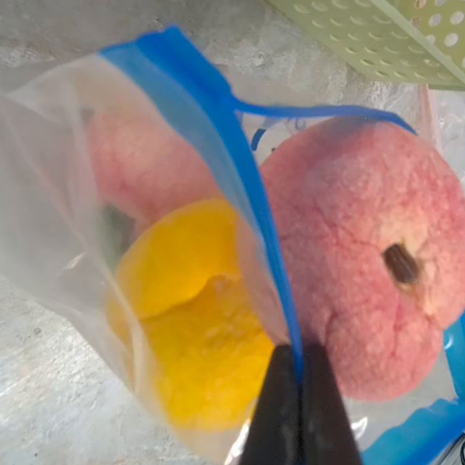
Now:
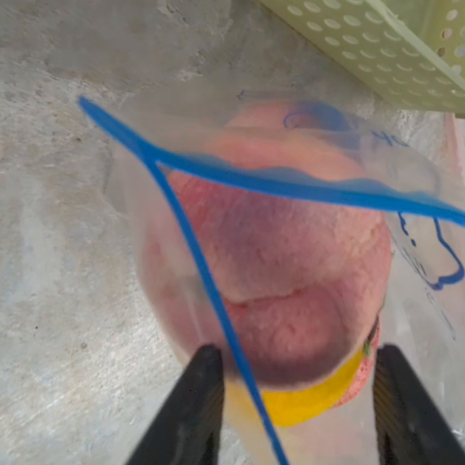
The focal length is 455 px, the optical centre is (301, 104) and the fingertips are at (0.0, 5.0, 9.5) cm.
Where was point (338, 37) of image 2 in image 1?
[306, 4]
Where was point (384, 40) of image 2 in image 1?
[354, 7]
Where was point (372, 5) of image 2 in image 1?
out of view
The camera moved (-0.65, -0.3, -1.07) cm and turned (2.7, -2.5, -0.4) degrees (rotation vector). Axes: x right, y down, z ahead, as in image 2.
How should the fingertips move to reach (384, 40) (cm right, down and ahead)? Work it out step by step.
Match in image 1: (354, 7)
Lens distortion: small, but non-square pixels can throw off triangulation
Estimated depth ≈ 22.9 cm
Right of the camera ≈ 4.2 cm
Down from the camera ≈ -3.0 cm
Offset = (right, down, depth) − fingertips = (4.2, -3.0, 22.9) − (0.0, 5.0, 9.5) = (4.2, -8.0, 13.4) cm
Between the fingers? no
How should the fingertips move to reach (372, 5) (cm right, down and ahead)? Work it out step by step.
Match in image 1: out of view, so can't triangulate
Estimated depth ≈ 20.1 cm
Right of the camera ≈ 3.2 cm
Down from the camera ≈ -4.1 cm
Offset = (right, down, depth) − fingertips = (3.2, -4.1, 20.1) − (0.0, 5.0, 9.5) = (3.2, -9.1, 10.6) cm
Between the fingers? no
